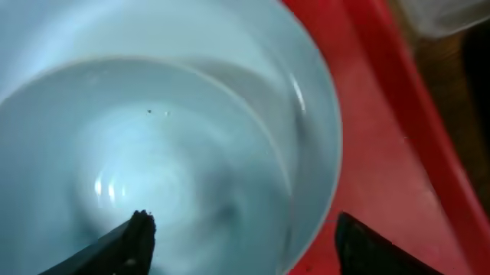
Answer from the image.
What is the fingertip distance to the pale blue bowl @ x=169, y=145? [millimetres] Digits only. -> 67
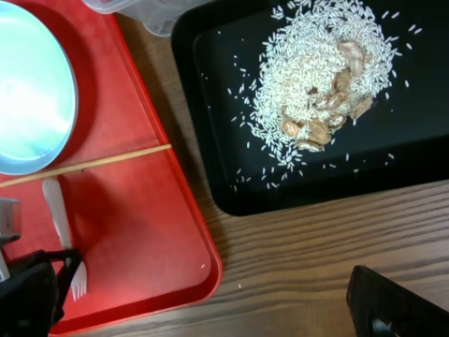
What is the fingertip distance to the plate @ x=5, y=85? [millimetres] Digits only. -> 358
